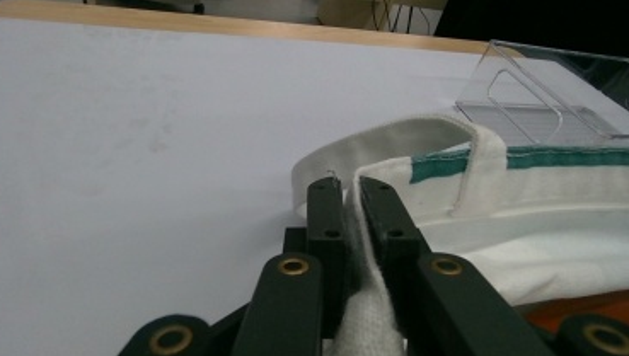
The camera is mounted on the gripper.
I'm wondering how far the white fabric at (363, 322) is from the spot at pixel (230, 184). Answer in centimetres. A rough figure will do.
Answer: 19
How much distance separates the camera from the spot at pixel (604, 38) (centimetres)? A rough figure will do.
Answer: 104
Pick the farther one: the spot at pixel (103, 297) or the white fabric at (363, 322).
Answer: spot at pixel (103, 297)
